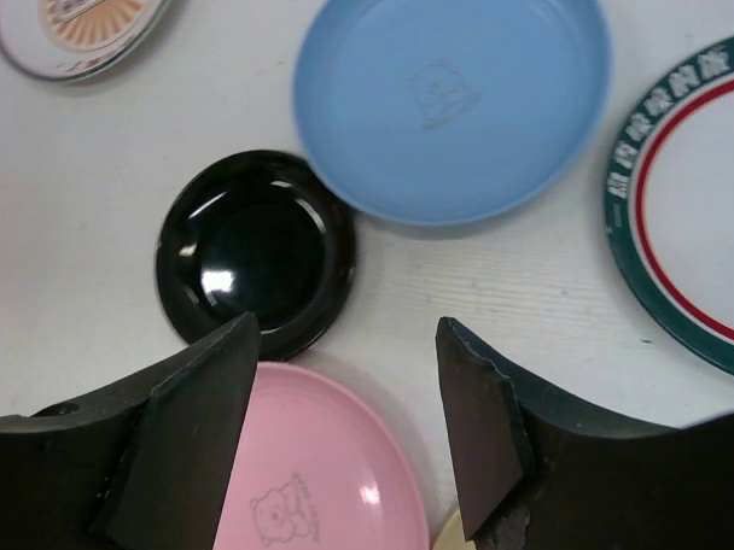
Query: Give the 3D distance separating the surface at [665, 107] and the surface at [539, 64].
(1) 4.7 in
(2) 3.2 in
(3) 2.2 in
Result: (2)
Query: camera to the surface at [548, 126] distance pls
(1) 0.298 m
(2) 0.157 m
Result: (1)
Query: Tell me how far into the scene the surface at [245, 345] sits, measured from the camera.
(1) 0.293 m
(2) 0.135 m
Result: (2)
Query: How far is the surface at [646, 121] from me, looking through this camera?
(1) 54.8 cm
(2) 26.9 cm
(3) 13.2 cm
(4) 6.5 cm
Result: (2)
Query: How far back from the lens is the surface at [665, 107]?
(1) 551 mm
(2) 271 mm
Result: (2)
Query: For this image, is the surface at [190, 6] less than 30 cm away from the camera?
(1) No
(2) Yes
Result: (1)
